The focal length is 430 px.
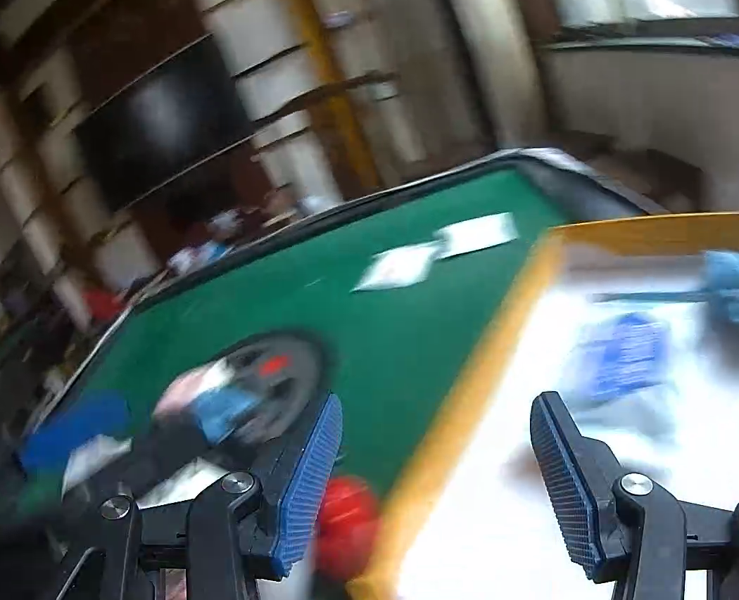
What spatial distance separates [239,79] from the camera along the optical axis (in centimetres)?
223.9

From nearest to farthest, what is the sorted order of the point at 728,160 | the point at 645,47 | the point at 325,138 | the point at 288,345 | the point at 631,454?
1. the point at 631,454
2. the point at 288,345
3. the point at 728,160
4. the point at 645,47
5. the point at 325,138

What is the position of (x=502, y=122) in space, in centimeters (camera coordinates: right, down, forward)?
(62.4, -86.6, 190.7)

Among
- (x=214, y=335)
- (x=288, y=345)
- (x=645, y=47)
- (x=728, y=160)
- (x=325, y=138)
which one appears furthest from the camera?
(x=325, y=138)

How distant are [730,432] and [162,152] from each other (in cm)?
280.9

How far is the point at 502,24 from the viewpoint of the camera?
5.533 ft

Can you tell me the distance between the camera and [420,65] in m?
2.101

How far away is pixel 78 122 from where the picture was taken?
2.299 metres

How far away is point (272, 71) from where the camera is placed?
2215mm

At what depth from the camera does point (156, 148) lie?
233.4cm

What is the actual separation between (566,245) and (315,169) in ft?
7.837

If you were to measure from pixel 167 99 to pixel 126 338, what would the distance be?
6.742 ft

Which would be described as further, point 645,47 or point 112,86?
point 112,86

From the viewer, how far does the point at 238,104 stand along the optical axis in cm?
221.0

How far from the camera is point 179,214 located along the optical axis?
8.686 ft

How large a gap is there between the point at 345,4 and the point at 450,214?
79.59 inches

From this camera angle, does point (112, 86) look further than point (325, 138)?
Yes

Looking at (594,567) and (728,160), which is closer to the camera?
(594,567)

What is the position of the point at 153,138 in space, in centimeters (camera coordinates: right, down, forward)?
(-135.1, -96.7, 230.0)

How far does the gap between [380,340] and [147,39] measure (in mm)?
2709

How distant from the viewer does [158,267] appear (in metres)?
2.855

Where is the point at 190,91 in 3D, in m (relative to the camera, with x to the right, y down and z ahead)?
(-1.076, -1.186, 2.161)

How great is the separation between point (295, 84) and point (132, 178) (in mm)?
1199
